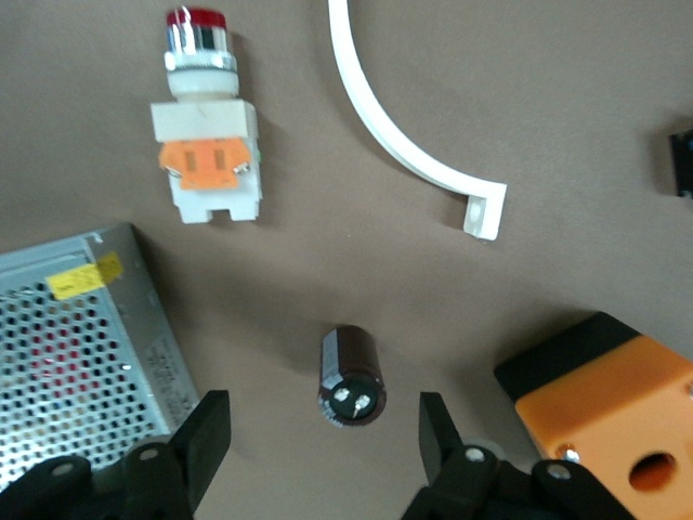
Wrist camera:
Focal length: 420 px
The capacitor is at a depth of 17.4 cm.
From the image, the width of the capacitor is estimated at 2.6 cm.
